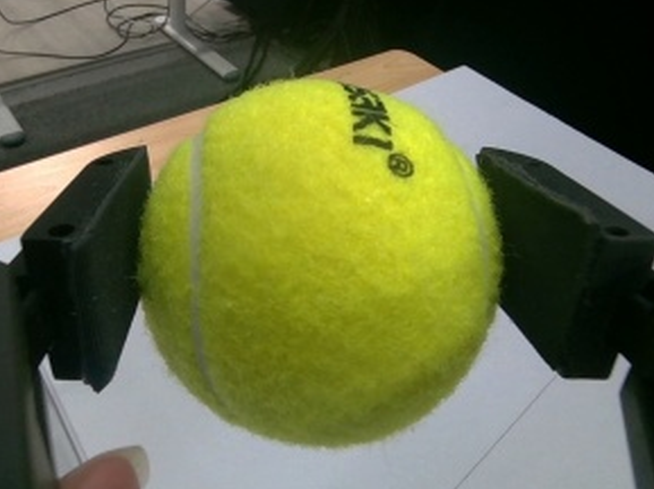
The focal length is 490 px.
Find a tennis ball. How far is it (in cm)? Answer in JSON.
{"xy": [317, 275], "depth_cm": 7.5}
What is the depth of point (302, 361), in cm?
7.8
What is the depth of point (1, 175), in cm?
41.8
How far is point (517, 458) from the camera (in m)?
0.282
